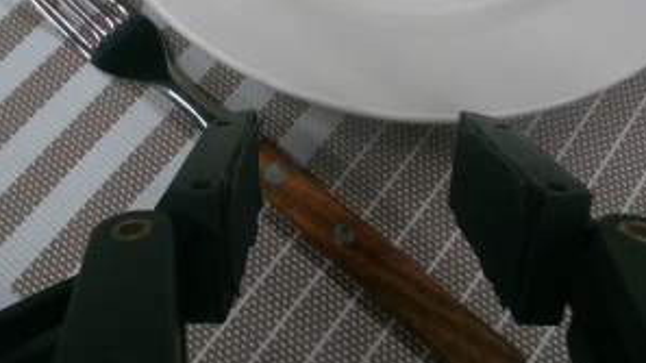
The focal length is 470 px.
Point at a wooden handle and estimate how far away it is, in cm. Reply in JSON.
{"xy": [462, 340], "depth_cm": 13.3}
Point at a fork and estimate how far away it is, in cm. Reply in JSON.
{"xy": [109, 31], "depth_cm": 16.1}
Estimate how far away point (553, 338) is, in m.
0.142
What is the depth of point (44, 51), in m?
0.160
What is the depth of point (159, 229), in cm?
6.7
